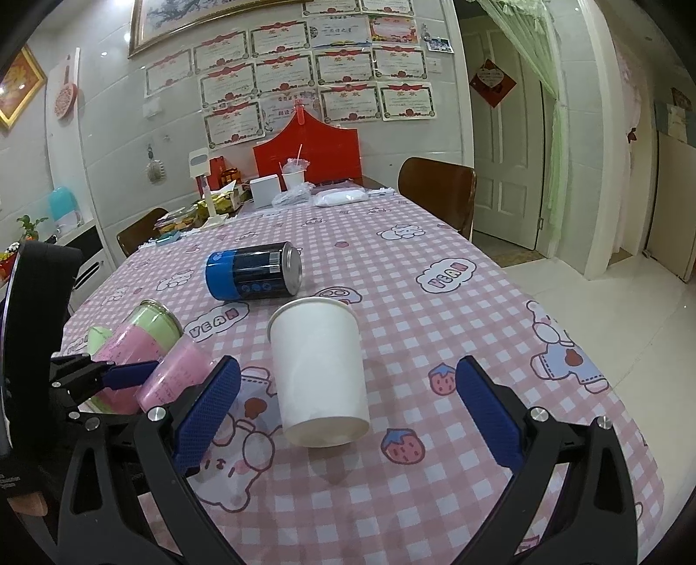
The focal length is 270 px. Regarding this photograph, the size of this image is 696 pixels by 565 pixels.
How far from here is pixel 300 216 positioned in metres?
0.629

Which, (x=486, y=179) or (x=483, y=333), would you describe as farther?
(x=486, y=179)

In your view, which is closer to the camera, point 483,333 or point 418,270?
point 483,333

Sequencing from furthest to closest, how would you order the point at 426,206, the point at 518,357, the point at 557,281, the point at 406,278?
the point at 557,281 > the point at 426,206 > the point at 406,278 > the point at 518,357

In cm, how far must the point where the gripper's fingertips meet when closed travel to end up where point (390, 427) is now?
8.1

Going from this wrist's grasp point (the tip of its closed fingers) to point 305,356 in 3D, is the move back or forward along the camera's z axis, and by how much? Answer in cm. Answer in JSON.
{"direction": "forward", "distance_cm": 3.0}

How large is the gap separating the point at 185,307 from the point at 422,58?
1.429 m

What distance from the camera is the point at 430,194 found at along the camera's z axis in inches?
29.52

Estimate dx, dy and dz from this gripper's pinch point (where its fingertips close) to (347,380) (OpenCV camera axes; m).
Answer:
(-0.001, 0.020, 0.022)

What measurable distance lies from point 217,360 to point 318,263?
21.1 centimetres

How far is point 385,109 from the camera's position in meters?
1.068

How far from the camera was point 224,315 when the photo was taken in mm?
313

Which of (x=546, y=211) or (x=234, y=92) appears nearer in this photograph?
(x=234, y=92)

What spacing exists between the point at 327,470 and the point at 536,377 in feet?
0.586

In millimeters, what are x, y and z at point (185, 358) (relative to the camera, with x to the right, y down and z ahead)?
(-121, 56, 169)

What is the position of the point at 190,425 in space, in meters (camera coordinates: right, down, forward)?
(-0.050, 0.045, 0.066)

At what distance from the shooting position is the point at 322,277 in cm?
36.4

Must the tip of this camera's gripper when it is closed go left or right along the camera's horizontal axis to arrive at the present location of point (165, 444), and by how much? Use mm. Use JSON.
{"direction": "left", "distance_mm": 55}

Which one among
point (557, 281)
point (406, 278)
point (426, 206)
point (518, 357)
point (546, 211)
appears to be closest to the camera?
point (518, 357)

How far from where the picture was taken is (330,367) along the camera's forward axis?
0.154m

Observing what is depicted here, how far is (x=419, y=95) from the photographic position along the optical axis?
1.045 meters

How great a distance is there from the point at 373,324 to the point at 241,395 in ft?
0.472

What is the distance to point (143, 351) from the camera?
191 mm

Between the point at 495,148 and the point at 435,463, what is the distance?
7.519 feet

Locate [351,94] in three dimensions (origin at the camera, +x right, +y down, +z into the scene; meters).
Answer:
(0.018, -0.867, 1.010)

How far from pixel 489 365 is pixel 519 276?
5.714 feet

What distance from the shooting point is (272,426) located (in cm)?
17.8
